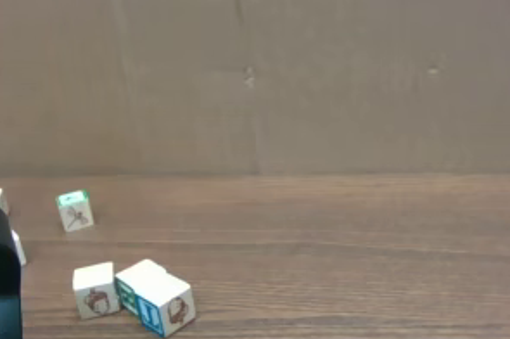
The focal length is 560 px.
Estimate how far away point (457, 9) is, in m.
0.533
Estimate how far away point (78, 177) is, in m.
0.719
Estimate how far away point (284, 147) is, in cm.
63.9
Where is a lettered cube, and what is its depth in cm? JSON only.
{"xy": [165, 298], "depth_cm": 39.8}
